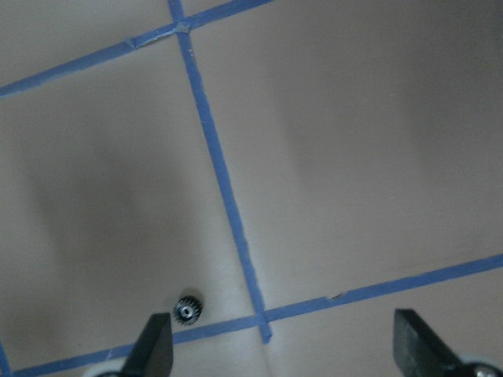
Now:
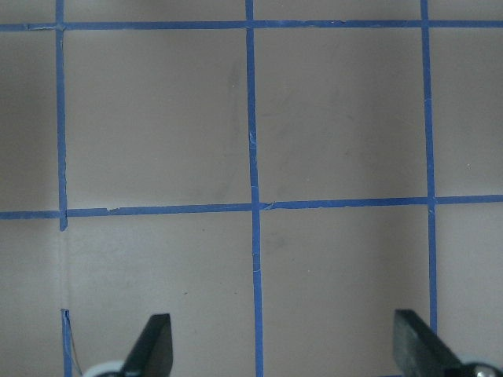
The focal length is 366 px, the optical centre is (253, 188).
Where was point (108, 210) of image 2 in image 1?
[330, 298]
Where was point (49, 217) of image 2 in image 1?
[242, 327]
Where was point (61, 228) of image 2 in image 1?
[264, 340]
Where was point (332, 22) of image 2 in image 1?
out of view
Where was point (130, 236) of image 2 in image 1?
[375, 333]
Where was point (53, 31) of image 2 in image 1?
[173, 37]
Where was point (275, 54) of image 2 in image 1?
out of view
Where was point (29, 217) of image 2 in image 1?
[214, 334]
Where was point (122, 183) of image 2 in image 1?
[341, 252]
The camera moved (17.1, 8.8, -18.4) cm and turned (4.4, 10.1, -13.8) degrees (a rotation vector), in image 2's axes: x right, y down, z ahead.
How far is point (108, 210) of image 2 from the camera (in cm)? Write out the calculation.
Same point in image 1: (330, 298)
Lens distortion: small
Corrected for the turn = (330, 298) rotated by (-4.4, -10.1, 13.8) degrees = (234, 335)
Disparity in x = 234 - 108 = 126 px
Pixels from centre = 234 - 253 = -19 px
Depth = (focal length · move right - pixels from centre · move ahead) / disparity = (366 · 17.1 - (-19) · (-18.4)) / 126 = (6258.6 - 349.6) / 126 = 5909 / 126 = 46.9 cm
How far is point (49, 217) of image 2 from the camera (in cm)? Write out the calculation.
Same point in image 1: (242, 327)
Lens distortion: small
Corrected for the turn = (242, 327) rotated by (-4.4, -10.1, 13.8) degrees = (137, 350)
Disparity in y = 350 - 217 = 133 px
Pixels from centre = 350 - 188 = 162 px
Depth = (focal length · move down - pixels from centre · move ahead) / disparity = (366 · 8.8 - 162 · (-18.4)) / 133 = (3220.8 - (-2980.8)) / 133 = 6201.6 / 133 = 46.6 cm
